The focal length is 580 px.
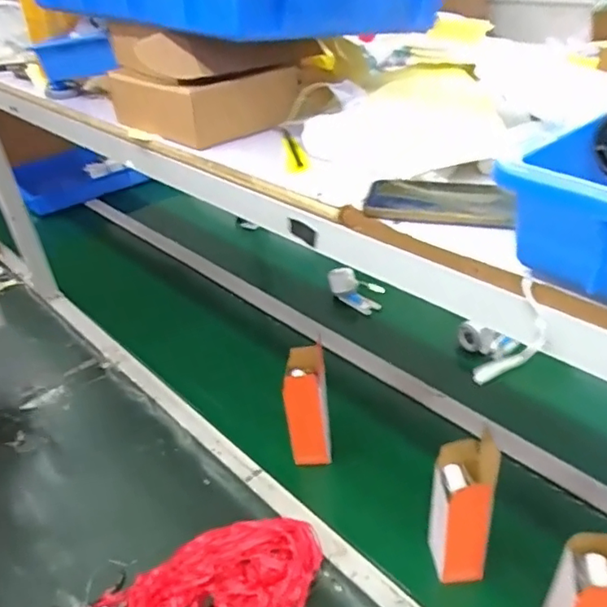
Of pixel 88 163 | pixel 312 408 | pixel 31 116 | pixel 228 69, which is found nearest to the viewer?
pixel 228 69

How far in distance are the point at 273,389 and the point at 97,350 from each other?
1.373ft

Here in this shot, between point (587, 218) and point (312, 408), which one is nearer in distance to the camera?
point (587, 218)

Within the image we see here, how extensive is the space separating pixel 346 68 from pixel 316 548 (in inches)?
27.74

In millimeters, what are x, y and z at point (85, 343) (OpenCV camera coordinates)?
(-510, 94, 1352)

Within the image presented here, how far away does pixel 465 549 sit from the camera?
2.479ft

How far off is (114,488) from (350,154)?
680 millimetres

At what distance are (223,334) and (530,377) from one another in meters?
0.797

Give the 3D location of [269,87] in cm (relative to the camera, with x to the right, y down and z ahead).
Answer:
(-4.5, -28.8, 76.9)

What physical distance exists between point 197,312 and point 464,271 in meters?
1.270

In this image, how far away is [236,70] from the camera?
0.730 m

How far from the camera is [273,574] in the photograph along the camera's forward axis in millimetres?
795

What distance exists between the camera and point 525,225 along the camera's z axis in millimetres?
388

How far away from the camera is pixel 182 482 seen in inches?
37.90

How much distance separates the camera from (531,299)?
41.4 centimetres

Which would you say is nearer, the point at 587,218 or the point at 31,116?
the point at 587,218

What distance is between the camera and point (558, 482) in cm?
88.2

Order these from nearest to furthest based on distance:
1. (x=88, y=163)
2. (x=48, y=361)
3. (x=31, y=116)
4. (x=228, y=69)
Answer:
(x=228, y=69) < (x=31, y=116) < (x=48, y=361) < (x=88, y=163)

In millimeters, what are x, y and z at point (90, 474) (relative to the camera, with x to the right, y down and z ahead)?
(-375, 302, 1015)

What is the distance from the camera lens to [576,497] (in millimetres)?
872

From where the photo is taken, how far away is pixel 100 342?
1.318 m

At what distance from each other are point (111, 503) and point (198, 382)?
655mm

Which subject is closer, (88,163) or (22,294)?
(22,294)
